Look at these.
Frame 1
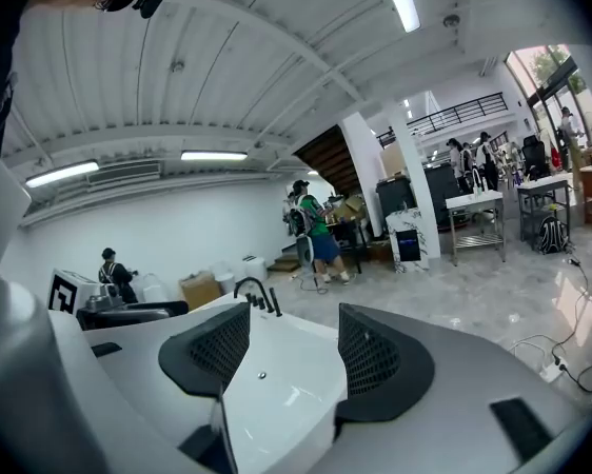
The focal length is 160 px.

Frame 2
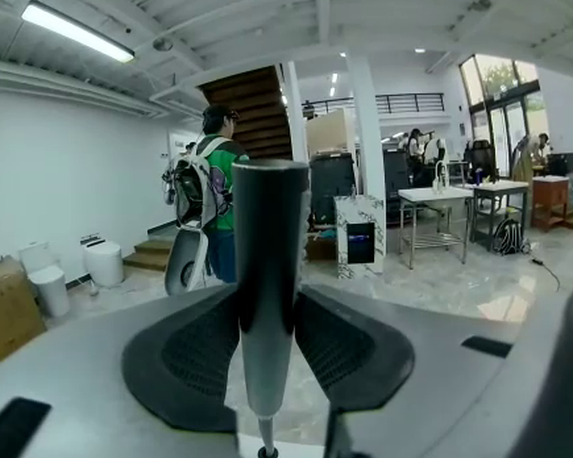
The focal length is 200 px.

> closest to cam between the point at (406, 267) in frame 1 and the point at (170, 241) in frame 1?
The point at (406, 267) in frame 1
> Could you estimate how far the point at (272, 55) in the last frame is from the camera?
186 cm
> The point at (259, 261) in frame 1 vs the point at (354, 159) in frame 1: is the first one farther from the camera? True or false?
True
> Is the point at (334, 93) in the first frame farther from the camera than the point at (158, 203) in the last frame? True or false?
False
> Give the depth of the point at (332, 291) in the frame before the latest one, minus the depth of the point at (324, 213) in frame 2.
-45 cm
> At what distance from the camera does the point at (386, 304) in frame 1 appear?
151 cm
